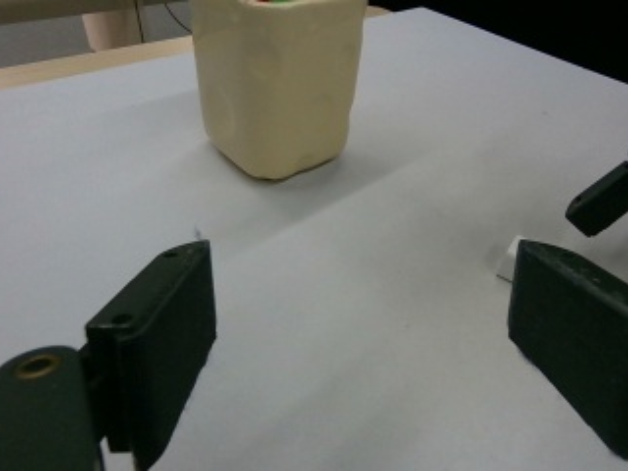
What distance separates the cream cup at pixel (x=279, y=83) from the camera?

22.9 centimeters

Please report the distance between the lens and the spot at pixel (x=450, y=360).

19.8 centimeters

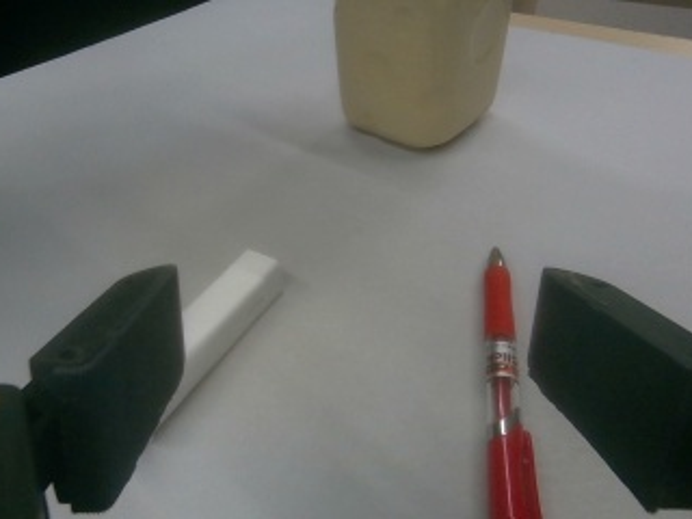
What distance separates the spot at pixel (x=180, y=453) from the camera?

16.6 centimeters

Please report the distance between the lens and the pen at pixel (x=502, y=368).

17.6 centimeters

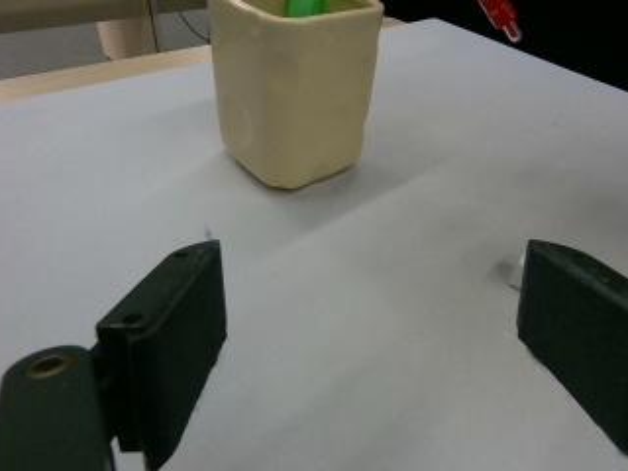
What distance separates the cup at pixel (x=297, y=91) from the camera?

23.3 centimeters

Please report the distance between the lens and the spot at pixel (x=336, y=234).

26.3 centimeters

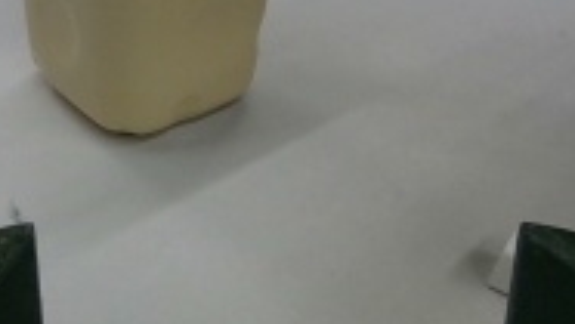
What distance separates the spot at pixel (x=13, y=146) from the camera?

26.7 centimeters

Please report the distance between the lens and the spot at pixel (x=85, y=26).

25.1 centimeters

